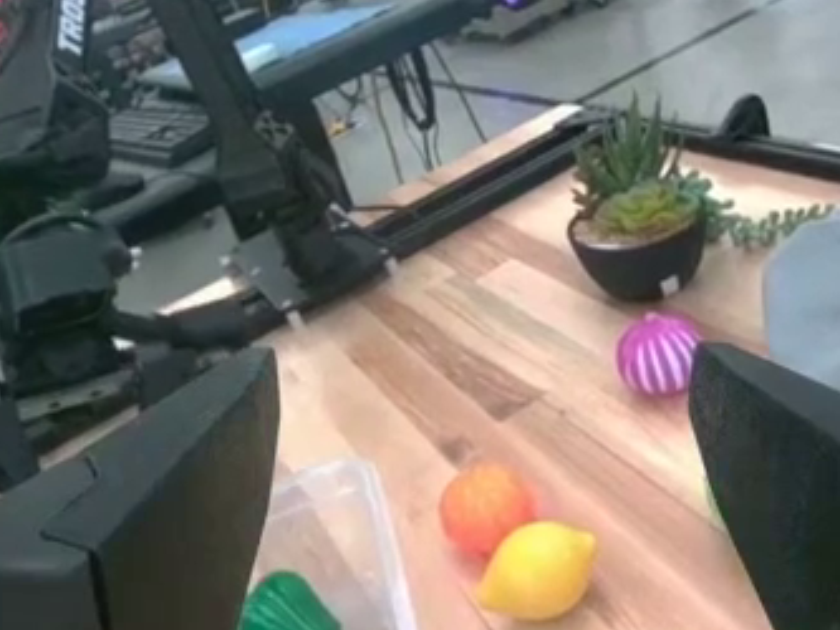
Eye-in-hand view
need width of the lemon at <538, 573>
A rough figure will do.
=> ~45 millimetres
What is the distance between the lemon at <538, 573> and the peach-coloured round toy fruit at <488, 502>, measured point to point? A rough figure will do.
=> ~58 millimetres
